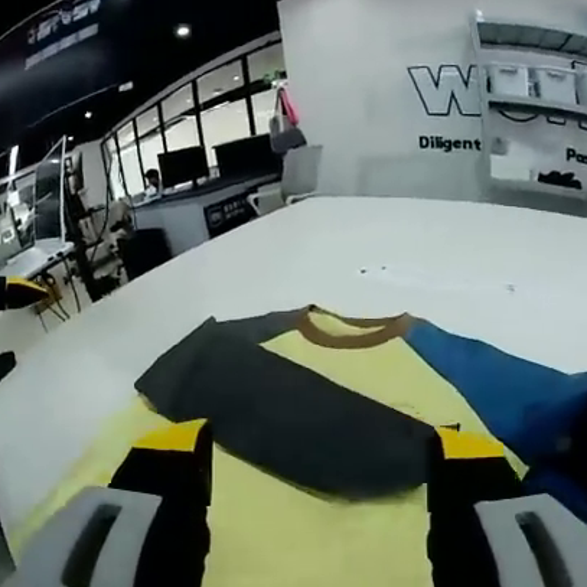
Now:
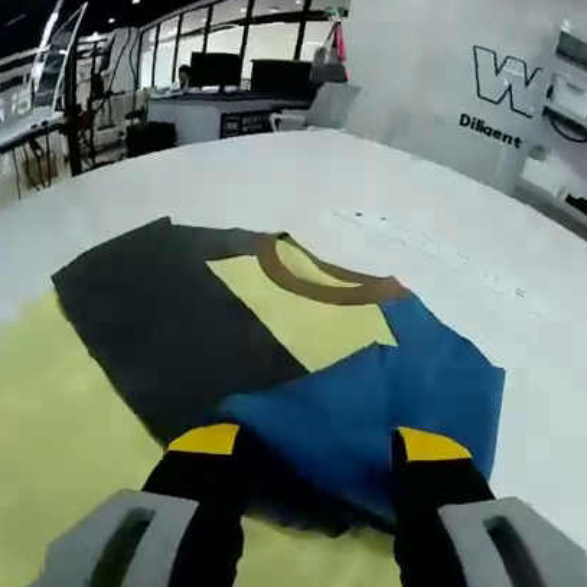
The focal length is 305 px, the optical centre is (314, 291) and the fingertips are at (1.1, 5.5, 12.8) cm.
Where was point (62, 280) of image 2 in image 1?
[148, 385]
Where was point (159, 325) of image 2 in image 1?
[247, 398]
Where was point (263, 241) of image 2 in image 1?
[297, 316]
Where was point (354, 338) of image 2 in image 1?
[394, 368]
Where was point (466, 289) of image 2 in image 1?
[473, 298]
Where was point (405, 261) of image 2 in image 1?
[412, 297]
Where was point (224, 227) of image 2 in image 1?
[262, 313]
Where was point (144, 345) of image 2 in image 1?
[243, 415]
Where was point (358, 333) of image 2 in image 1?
[396, 363]
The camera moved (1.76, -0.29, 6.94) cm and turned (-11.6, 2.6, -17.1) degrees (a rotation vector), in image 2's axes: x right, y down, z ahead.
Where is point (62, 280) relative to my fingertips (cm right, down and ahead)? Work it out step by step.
Match in image 1: (148, 385)
Lens distortion: too large to triangulate
Depth by eye ≈ 19.4 cm
Right of the camera ≈ -21.4 cm
Down from the camera ≈ -0.9 cm
Offset = (right, down, depth) - fingertips = (-21.4, -0.9, 19.4) - (1.1, 5.5, 12.8) = (-22.5, -6.4, 6.6) cm
Between the fingers? no
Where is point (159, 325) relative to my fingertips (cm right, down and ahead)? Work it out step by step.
Match in image 1: (247, 398)
Lens distortion: too large to triangulate
Depth by eye ≈ 19.2 cm
Right of the camera ≈ -10.8 cm
Down from the camera ≈ 2.4 cm
Offset = (right, down, depth) - fingertips = (-10.8, 2.4, 19.2) - (1.1, 5.5, 12.8) = (-11.9, -3.1, 6.4) cm
Between the fingers? no
